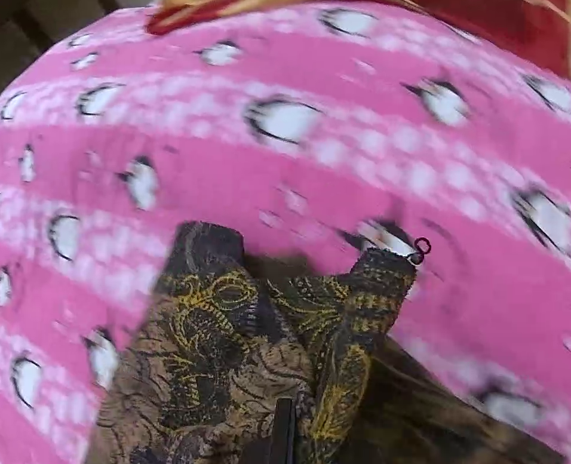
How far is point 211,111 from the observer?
0.825 feet

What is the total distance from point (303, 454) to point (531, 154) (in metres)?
0.23

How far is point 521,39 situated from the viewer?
0.862ft

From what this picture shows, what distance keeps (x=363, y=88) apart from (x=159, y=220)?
0.17 meters

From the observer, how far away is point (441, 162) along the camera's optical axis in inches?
8.21

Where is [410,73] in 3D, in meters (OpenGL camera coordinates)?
(0.089, 0.122, -0.246)

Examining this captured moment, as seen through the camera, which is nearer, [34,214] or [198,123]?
[198,123]

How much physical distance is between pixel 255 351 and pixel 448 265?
105 millimetres

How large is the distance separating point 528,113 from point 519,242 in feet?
0.38

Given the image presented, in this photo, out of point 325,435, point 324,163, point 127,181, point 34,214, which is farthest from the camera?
point 34,214

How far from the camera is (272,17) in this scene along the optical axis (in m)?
0.30

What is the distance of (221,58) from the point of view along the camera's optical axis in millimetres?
281

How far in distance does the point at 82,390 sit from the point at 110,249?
0.11 m

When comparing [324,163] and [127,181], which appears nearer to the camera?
[324,163]

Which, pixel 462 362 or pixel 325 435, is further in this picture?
pixel 462 362

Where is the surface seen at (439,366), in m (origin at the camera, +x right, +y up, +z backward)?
(0.074, -0.061, -0.156)

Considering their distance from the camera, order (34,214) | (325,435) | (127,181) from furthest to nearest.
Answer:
(34,214) → (127,181) → (325,435)

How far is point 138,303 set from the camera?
0.24m

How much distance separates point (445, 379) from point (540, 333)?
2.22 inches

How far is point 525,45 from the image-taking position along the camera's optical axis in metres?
0.26

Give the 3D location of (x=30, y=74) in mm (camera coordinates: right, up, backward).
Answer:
(-344, 242, -387)

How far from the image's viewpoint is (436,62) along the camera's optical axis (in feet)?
0.81

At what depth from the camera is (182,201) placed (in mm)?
233
